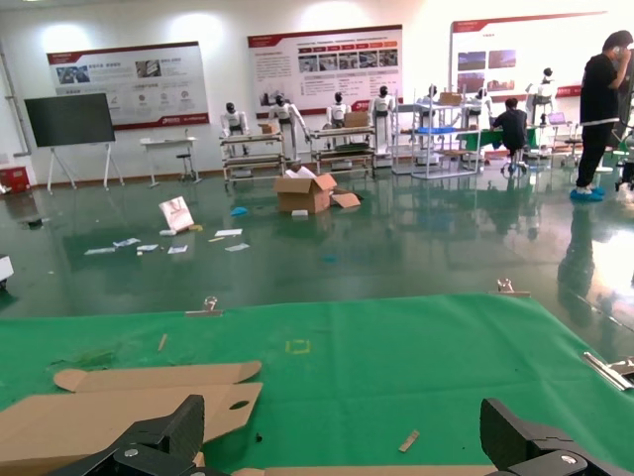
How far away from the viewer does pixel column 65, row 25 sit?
21 feet
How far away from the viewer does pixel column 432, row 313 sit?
2 feet
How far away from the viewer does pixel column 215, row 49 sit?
21 feet
